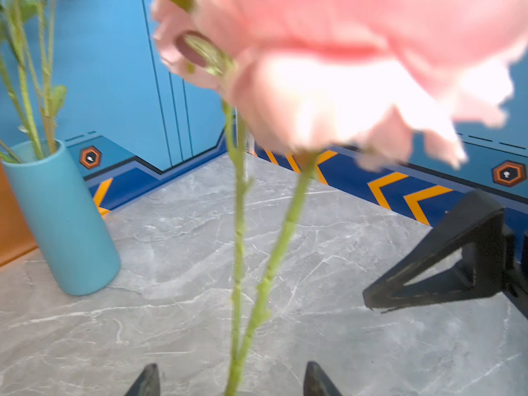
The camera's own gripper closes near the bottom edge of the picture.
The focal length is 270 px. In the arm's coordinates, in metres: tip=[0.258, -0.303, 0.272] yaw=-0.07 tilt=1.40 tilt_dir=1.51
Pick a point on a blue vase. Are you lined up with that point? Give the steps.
Blue vase: at (58, 208)
Where the gripper would land if lowered vertically: below the picture
Gap right in the picture ≈ -0.221 m
Gap up in the picture ≈ 0.249 m
Picture right, in the arm's axes = (cos(yaw), sin(yaw)) = (cos(-0.07), sin(-0.07)) = (0.998, -0.070)
Picture up, in the arm's axes = (-sin(yaw), cos(yaw)) = (0.070, 0.998)
Move = gap right · picture right + gap up · picture up = -0.221 · (0.998, -0.070) + 0.249 · (0.070, 0.998) = (-0.203, 0.264) m
Goal = tip + move = (0.258, -0.303) + (-0.203, 0.264) = (0.055, -0.039) m
Length of the move = √((-0.203)² + 0.264²) = 0.333 m
Lined up (within 0.02 m)? 0.333 ≥ 0.02, so no
